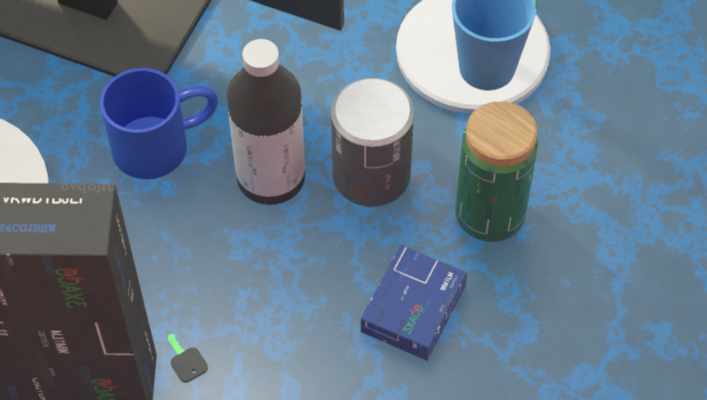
The jar near (x=496, y=171) is how far from the camera (feet)? Round it.

4 feet

The mug near (x=147, y=109) is how far from the camera (feet)? Round it.

5 feet

Point (x=137, y=10) is how far from the camera (feet)? Round it.

5 feet

Point (x=540, y=31) is how far from the camera (feet)? Round it.

5 feet

The box near (x=413, y=302) is how far from the camera (feet)? Round it.

5 feet

Point (x=135, y=257) is how far from the camera (feet)? Round it.

5 feet

Depth estimate for point (x=580, y=282), please. (Unit: feet) Round it.

5 feet

I'd like the distance from the camera to the key near (x=187, y=362). (Unit: feet) Round it.

5 feet

